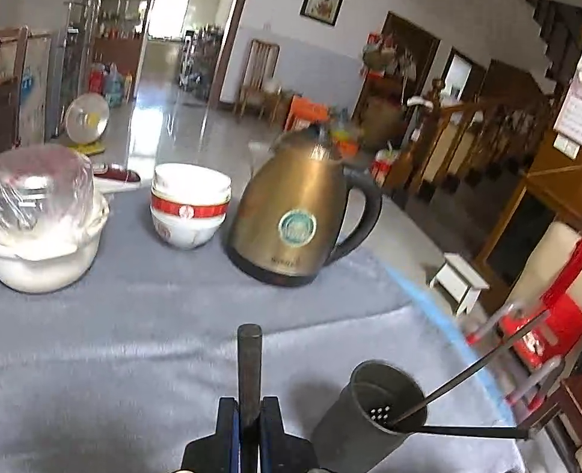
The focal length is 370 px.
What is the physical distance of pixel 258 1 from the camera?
3885 millimetres

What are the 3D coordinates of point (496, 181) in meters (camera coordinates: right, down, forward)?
(2.026, -0.629, 3.239)

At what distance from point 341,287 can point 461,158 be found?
321.9 centimetres

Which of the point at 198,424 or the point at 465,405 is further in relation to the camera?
the point at 465,405

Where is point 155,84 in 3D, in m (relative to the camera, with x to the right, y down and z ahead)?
(-1.687, -2.097, 4.392)

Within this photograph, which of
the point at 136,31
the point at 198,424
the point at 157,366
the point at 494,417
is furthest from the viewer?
the point at 136,31

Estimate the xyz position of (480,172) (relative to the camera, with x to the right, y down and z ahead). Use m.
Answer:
(1.920, -0.730, 3.377)

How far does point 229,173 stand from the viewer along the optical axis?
2.660 meters

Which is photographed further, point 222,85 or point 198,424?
point 222,85

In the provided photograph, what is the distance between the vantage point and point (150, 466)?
25.7 centimetres

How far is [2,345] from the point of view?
0.296 meters

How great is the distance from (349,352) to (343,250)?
19.2 cm

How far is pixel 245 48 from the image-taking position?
417.4 centimetres

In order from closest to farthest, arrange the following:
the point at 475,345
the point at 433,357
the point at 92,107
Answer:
the point at 433,357, the point at 475,345, the point at 92,107

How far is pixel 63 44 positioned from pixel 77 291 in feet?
8.541

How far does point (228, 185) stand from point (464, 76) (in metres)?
5.975

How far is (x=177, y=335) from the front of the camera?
40.2cm

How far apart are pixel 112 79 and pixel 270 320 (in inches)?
157.20

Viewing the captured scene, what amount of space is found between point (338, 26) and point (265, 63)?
113.7cm

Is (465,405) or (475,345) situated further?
(475,345)

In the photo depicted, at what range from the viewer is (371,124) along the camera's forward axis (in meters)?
4.758

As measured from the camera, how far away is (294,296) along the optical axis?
543 millimetres

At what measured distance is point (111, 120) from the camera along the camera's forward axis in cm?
310.3
